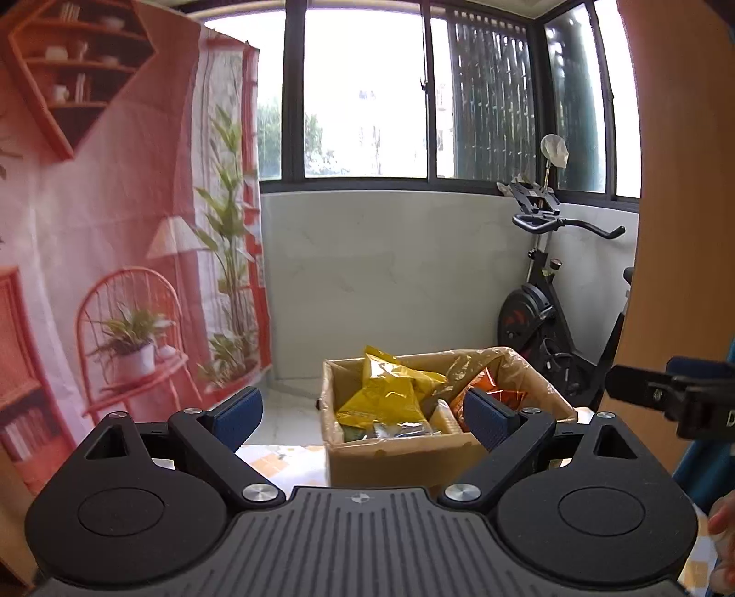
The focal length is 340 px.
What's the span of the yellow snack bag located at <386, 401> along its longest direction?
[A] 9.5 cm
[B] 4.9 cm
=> A
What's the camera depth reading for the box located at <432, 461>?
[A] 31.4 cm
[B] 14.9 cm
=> A
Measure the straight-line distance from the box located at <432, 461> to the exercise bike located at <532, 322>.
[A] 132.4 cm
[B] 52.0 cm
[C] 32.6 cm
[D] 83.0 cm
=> A
